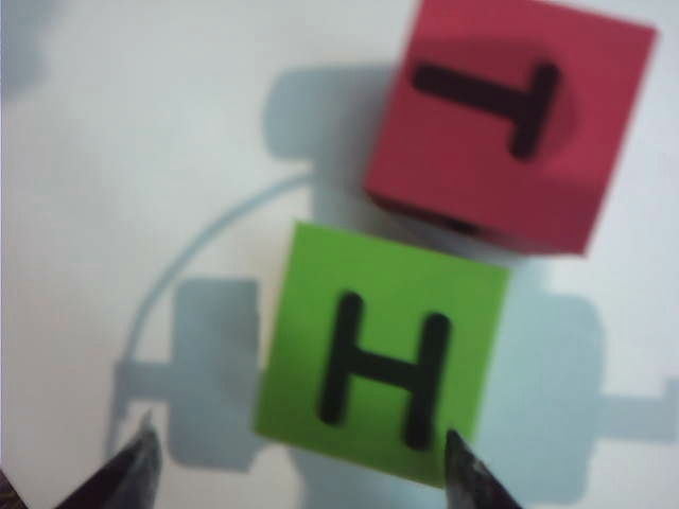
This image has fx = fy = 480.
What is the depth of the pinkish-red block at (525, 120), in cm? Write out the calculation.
Physical size ~ 5.1 cm
Edges: (396, 79), (620, 151)
Size in pixels = sqrt((620 - 396)**2 + (151 - 79)**2) = 235 px
Depth = focal length * physical size / size in pixels = 480 * 5.1 / 235 = 10.4 cm
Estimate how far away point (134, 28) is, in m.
0.173
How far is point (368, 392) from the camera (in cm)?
11.3
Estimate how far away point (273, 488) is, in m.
0.166
